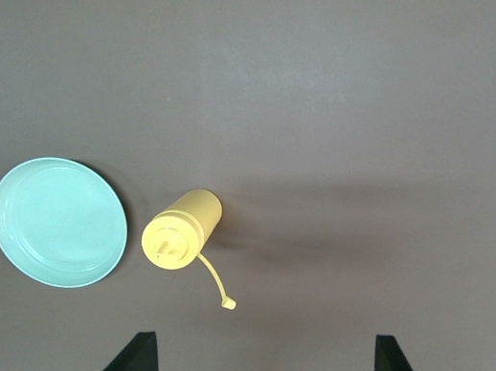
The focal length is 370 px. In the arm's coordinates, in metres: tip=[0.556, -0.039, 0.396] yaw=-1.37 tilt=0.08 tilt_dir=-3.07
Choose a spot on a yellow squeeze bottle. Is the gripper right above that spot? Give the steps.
Yellow squeeze bottle: pixel (175, 235)
Going straight down, the gripper lands at: (287, 196)
Offset right in the picture: about -0.115 m
Offset up in the picture: about -0.013 m
Picture right, in the arm's axes = (cos(yaw), sin(yaw)) = (cos(-1.37), sin(-1.37)) = (0.199, -0.980)
Picture up, in the arm's axes = (-sin(yaw), cos(yaw)) = (0.980, 0.199)
Move = offset right * picture right + offset up * picture up = -0.115 * (0.199, -0.980) + (-0.013) * (0.980, 0.199) = (-0.036, 0.110) m
New position = tip + move = (0.556, -0.039) + (-0.036, 0.110) = (0.520, 0.071) m
Distance to move = sqrt((-0.036)^2 + 0.110^2) = 0.116 m
Lined up (within 0.02 m)? 0.116 >= 0.02, so no
